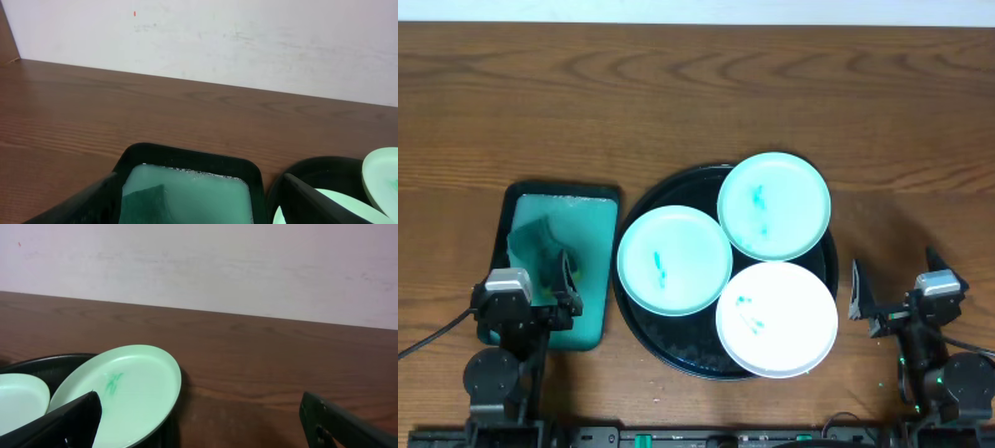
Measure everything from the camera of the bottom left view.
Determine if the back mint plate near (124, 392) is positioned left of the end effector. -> Yes.
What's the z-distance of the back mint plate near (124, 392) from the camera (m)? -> 0.297 metres.
